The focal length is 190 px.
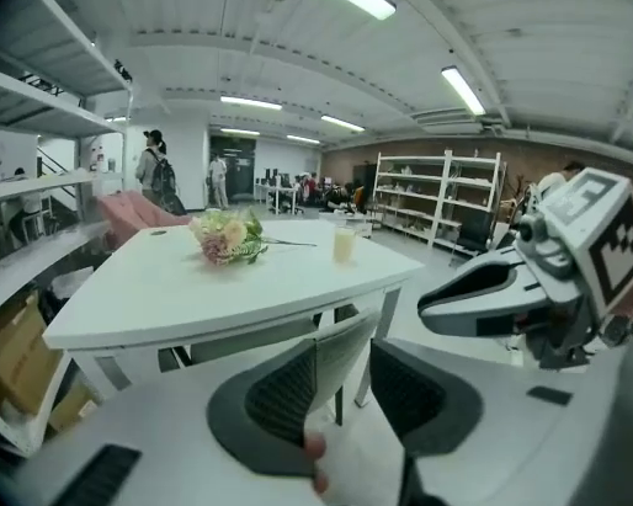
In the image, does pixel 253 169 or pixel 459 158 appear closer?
pixel 459 158

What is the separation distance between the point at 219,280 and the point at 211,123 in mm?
6178

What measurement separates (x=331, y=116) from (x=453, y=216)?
3.574 meters

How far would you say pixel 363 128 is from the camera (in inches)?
157.05

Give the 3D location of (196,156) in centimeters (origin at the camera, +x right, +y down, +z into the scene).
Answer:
(-316.4, -242.9, 410.9)

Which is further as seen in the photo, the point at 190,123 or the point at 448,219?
the point at 190,123

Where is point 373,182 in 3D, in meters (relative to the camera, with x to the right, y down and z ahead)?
(1.537, -1.923, 4.688)

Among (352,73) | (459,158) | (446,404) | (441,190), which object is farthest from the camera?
(441,190)

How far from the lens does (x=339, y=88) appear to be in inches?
106.16

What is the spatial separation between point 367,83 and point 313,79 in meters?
0.956

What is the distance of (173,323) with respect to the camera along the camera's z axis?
216mm

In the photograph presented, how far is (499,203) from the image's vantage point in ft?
7.214

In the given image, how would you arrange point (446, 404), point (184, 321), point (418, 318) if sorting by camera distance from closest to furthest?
point (446, 404) < point (184, 321) < point (418, 318)

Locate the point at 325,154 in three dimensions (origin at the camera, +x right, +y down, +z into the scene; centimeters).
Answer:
(27.1, -347.5, 604.5)

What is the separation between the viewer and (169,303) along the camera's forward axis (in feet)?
0.819

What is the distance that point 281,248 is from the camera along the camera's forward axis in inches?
20.28

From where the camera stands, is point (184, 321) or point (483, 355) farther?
point (483, 355)

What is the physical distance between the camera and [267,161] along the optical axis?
5.276 m

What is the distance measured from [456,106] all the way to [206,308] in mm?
4336

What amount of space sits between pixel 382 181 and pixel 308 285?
496.7 cm

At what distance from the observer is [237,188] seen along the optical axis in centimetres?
523.9

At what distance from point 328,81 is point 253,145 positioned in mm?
3221

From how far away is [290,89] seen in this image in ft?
9.695
